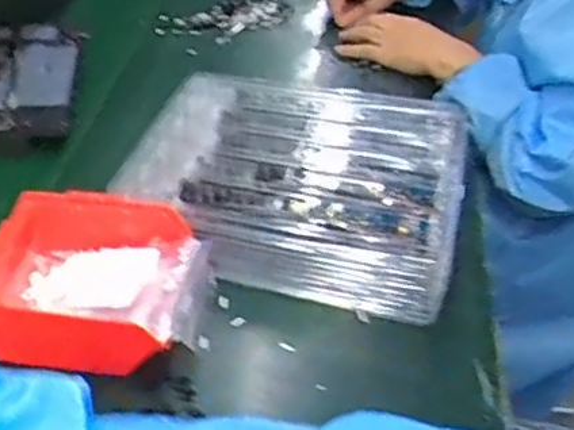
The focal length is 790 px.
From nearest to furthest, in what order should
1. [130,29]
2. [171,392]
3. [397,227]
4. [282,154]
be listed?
1. [171,392]
2. [397,227]
3. [282,154]
4. [130,29]

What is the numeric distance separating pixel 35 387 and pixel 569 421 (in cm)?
111.6

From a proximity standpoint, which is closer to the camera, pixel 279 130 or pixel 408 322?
pixel 408 322

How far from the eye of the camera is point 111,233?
24.18 inches

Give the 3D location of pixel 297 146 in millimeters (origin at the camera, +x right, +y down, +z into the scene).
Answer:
(9, -59, 683)

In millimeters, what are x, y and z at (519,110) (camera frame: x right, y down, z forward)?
(226, -102, 786)

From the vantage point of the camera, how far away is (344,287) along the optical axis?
615 millimetres

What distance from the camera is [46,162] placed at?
0.729 m

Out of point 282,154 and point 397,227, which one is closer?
point 397,227

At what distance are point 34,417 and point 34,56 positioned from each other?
0.522 m

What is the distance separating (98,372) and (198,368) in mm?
70

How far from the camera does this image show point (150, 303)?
21.71 inches

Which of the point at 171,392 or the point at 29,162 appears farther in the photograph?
the point at 29,162

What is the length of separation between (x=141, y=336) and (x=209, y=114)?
26.8cm

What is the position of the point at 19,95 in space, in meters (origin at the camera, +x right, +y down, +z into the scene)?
(-0.268, -0.120, 0.783)

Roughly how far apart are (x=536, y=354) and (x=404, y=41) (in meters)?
0.462

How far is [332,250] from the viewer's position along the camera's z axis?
23.60 inches

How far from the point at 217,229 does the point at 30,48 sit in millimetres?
370

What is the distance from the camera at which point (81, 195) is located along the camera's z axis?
1.949 feet

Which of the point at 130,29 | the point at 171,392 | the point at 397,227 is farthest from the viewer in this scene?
the point at 130,29

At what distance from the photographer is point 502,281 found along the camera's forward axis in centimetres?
95.6

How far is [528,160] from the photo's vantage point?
0.779 meters

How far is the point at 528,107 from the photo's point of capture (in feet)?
2.570
